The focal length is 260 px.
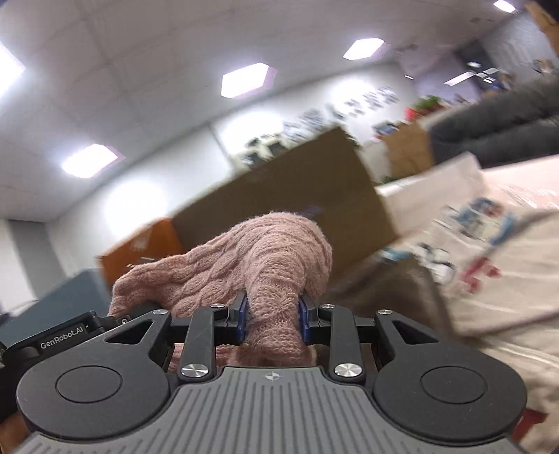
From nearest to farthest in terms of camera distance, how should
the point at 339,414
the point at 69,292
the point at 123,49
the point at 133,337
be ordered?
the point at 339,414
the point at 133,337
the point at 69,292
the point at 123,49

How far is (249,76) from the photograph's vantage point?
304.0 centimetres

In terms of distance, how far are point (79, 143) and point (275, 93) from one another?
311.7 centimetres

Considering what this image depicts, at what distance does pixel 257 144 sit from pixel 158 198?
1.724 meters

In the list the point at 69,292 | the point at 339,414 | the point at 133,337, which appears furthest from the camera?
the point at 69,292

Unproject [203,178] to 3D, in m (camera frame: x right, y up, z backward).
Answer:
(-1.159, 0.846, -3.783)

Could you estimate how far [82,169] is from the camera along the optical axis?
268.8cm

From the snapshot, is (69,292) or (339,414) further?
(69,292)

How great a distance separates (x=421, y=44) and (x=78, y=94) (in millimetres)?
5744

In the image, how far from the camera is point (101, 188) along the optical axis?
350.1 centimetres

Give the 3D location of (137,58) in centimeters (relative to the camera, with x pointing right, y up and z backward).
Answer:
(-124.2, 153.7, -161.6)

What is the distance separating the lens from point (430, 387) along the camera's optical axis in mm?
46

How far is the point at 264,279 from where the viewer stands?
0.379 feet

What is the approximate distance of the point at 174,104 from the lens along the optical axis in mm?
2779

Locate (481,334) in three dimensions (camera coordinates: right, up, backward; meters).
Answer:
(0.176, -0.087, -0.162)

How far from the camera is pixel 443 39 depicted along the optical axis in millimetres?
3357

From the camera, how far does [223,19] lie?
1701mm

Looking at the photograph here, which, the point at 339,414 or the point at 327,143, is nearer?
the point at 339,414

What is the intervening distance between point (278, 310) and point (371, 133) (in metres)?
4.732

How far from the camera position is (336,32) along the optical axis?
8.767 ft

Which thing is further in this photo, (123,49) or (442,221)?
(123,49)

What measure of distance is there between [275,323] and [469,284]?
0.252 m

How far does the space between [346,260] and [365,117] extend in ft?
14.841
